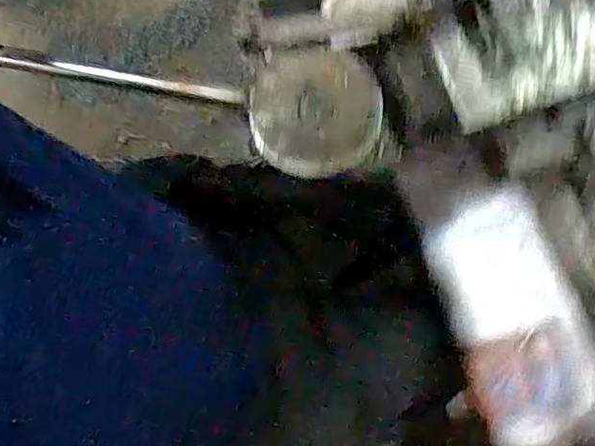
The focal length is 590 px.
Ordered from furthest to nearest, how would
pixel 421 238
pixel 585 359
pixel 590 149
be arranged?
pixel 421 238
pixel 585 359
pixel 590 149

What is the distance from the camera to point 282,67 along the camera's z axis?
45.9cm

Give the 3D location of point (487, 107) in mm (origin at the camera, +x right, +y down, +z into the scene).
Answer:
(138, -83, 414)

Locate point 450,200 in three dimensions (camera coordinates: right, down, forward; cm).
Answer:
(14.9, -2.2, 56.2)

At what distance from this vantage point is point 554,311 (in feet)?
1.729

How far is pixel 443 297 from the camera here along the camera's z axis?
1.957 ft

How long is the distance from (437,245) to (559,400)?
182 mm

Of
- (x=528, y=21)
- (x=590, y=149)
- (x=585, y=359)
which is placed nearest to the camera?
(x=528, y=21)

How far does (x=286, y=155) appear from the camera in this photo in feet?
1.483

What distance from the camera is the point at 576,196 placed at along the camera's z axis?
18.50 inches

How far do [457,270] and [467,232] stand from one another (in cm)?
4.1

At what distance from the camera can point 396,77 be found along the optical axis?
1.475ft

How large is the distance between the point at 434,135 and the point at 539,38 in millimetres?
110

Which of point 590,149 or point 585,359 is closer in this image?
point 590,149

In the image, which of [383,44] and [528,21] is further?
[383,44]

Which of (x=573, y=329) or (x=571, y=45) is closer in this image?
(x=571, y=45)

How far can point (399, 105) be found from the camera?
18.06 inches

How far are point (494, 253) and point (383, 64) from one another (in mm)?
229

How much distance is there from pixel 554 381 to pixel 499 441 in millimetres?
84

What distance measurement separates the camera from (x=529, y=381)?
0.548 m

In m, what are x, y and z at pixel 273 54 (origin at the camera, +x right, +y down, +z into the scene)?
(-0.018, -0.131, 0.457)

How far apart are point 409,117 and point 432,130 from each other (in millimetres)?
24

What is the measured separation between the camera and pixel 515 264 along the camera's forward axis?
0.555 meters
